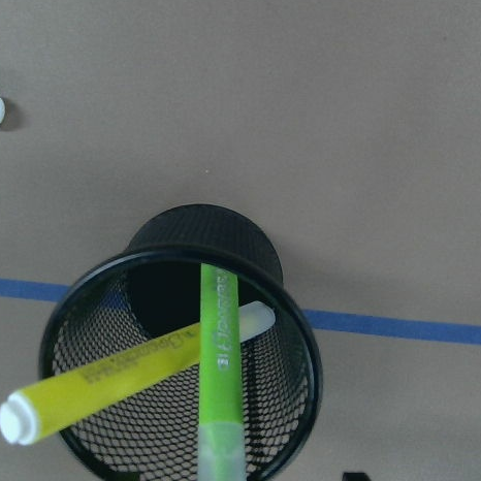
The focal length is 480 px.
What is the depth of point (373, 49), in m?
0.211
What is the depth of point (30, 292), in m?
0.251
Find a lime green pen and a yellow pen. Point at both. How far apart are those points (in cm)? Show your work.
Lime green pen: pixel (221, 450), depth ≈ 15.1 cm
Yellow pen: pixel (44, 408), depth ≈ 13.6 cm
Difference in the image plane ≈ 5.5 cm
Depth difference = 15.1 - 13.6 = 1.5 cm
Straight-line distance = √(difference in the image plane² + depth difference²) = √(5.5² + 1.5²) = 5.7 cm
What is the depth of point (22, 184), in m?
0.238
